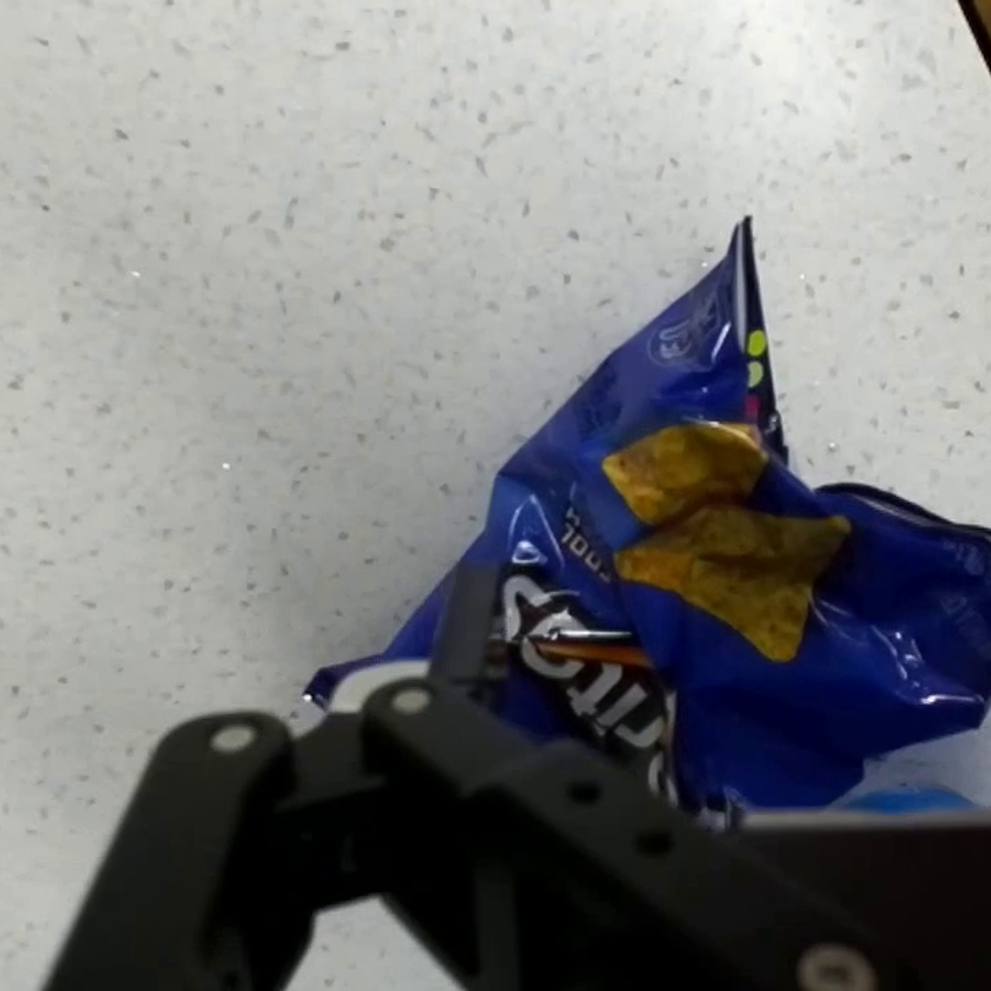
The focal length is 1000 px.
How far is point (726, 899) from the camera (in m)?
0.076
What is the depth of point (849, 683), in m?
0.208
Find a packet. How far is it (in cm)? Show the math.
Pixel: (763, 628)
Opposite edges: (567, 401), (867, 757)
Size in pixels = sqrt((867 - 567)^2 + (757 - 401)^2) = 466 px
Real size ≈ 10.2 cm
Distance = focal length * real size / size in pixels = 1000 * 10.2 / 466 = 21.9 cm
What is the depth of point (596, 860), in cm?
8.2
